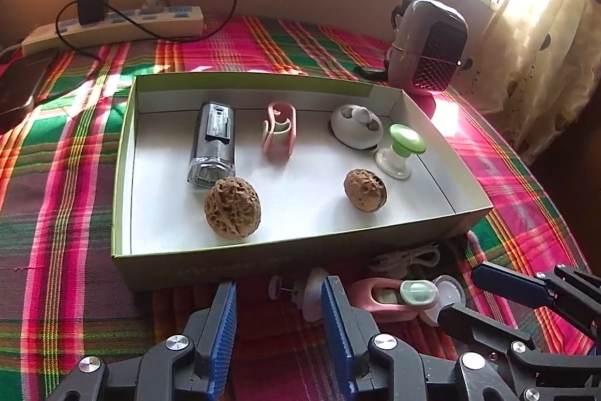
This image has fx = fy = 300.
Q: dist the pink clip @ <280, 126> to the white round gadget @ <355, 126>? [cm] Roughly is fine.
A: 6 cm.
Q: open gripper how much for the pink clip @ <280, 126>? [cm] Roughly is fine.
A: 2 cm.
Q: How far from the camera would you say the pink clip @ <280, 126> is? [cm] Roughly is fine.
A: 21 cm.
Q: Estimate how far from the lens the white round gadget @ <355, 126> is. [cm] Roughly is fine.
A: 23 cm.
